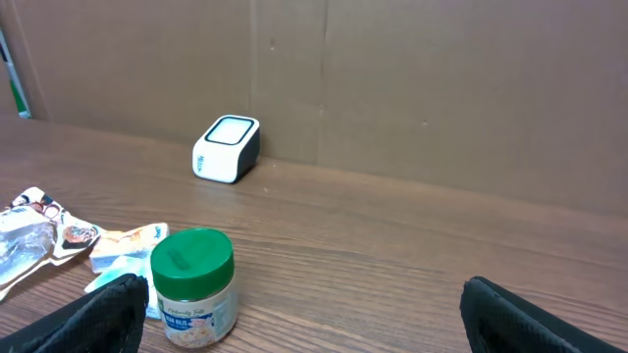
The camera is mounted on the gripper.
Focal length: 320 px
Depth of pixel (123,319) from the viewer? 8 cm
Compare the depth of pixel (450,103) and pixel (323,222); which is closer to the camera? Pixel (323,222)
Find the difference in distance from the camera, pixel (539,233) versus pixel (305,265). 9 cm
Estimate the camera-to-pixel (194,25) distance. 62 cm
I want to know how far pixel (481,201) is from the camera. 55 cm
